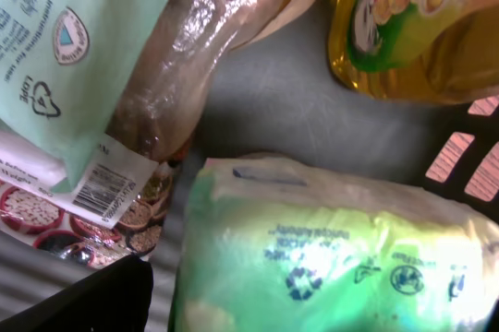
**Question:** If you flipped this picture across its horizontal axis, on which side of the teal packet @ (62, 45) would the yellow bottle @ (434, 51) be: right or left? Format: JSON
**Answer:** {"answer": "right"}

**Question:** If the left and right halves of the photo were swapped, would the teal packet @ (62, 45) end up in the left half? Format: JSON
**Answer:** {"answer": "no"}

